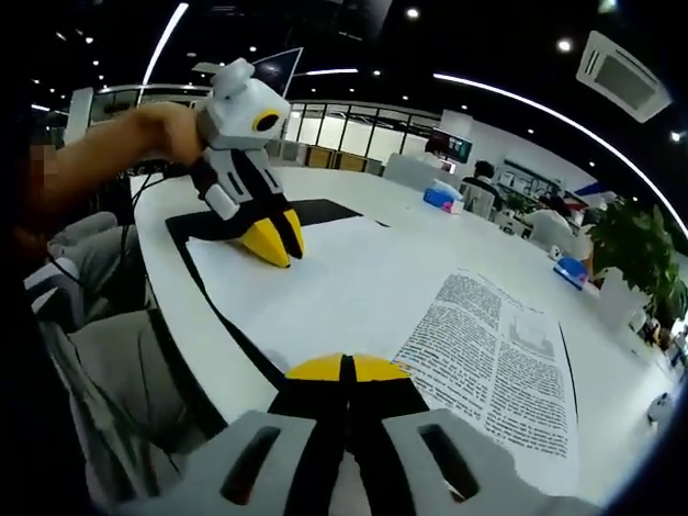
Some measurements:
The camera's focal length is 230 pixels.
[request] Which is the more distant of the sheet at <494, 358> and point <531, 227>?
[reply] Point <531, 227>
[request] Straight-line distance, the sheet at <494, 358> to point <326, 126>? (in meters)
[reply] Approx. 6.300 m
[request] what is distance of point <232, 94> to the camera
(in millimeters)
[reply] Approx. 146 mm
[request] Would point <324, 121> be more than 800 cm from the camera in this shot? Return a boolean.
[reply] False
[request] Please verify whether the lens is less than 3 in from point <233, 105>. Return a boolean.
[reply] False
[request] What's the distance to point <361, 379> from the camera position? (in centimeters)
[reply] Approx. 8.0 cm
